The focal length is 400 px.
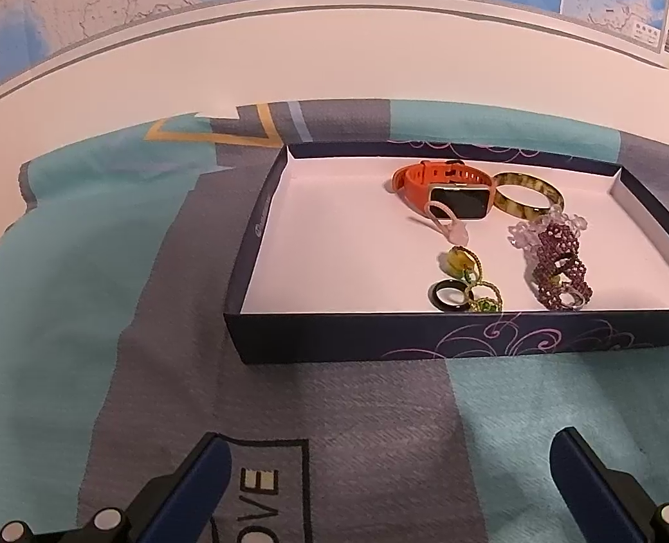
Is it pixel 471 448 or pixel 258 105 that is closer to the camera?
pixel 471 448

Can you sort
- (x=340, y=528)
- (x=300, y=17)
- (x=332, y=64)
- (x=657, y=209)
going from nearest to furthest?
(x=340, y=528), (x=657, y=209), (x=300, y=17), (x=332, y=64)

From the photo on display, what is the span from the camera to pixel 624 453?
0.12 m

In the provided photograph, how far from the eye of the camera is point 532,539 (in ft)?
0.34

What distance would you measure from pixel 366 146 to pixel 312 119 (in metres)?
0.08

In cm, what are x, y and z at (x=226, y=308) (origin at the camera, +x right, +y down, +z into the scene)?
(-4.6, 1.5, 16.2)

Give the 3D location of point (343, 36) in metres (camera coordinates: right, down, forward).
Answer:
(0.001, -0.218, 0.320)

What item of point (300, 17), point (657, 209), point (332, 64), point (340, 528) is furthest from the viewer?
point (332, 64)

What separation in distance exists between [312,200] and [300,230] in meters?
0.04

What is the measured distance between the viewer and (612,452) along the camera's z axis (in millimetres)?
126

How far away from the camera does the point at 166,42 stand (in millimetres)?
317

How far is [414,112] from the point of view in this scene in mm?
345

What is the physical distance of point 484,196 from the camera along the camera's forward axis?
24.7cm

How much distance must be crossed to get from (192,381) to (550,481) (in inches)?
6.37

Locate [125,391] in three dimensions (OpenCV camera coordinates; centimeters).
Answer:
(-10.4, 5.4, 16.8)

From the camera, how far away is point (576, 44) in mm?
295

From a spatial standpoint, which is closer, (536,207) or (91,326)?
(91,326)

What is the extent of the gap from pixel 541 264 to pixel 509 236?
0.136ft

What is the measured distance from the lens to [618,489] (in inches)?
2.31

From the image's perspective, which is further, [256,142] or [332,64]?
[256,142]

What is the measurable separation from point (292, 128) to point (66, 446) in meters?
0.31

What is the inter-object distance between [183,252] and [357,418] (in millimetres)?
162

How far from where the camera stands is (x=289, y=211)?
0.901ft
